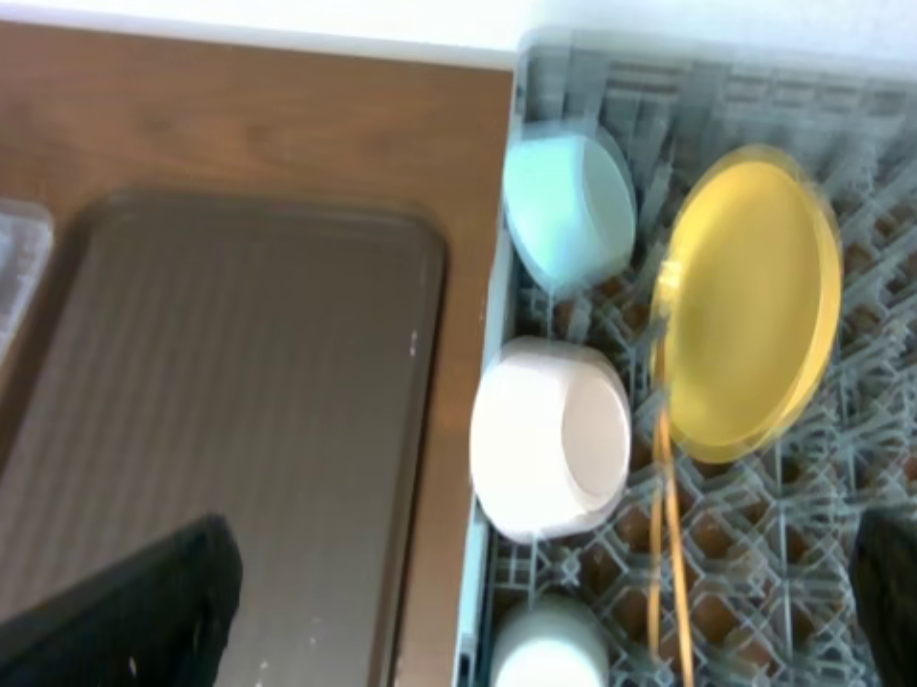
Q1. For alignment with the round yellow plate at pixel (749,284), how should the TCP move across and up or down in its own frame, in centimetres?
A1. right by 13.8, down by 6.2

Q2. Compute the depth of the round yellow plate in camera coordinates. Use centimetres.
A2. 39.8

